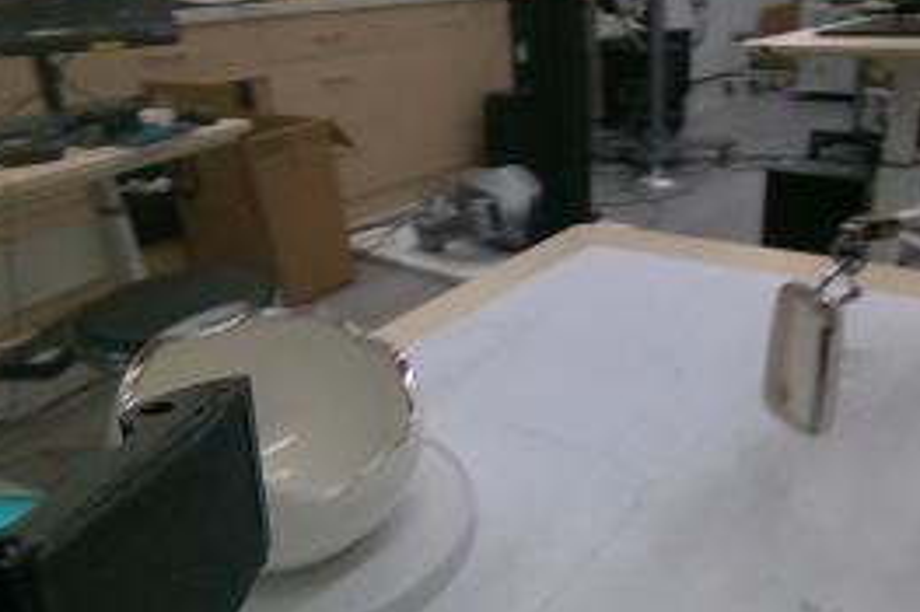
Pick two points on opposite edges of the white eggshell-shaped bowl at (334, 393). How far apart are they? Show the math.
True span ~ 12.1 cm
Edge pixels: (212, 327), (382, 517)
Apparent span = sqrt((382 - 212)**2 + (517 - 327)**2) = 255 px
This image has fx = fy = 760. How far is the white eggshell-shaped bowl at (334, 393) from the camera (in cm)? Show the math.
Distance = focal length * true span / apparent span = 760 * 12.1 / 255 = 36.1 cm
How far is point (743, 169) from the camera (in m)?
3.51
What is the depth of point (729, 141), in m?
3.76
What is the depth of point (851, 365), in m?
0.53
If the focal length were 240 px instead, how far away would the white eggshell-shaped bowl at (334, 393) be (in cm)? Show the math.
Distance = focal length * true span / apparent span = 240 * 12.1 / 255 = 11.4 cm
